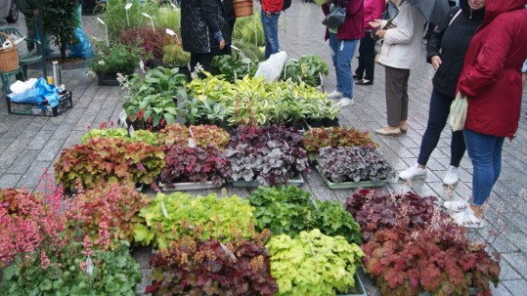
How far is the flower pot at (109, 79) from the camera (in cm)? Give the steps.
Edges: (97, 82), (119, 82)
True size ≈ 34.2 cm
Size in pixels = 119 - 97 = 22 px
Focal length ≈ 500 px
Distance = focal length * true size / size in pixels = 500 * 34.2 / 22 = 777.3 cm
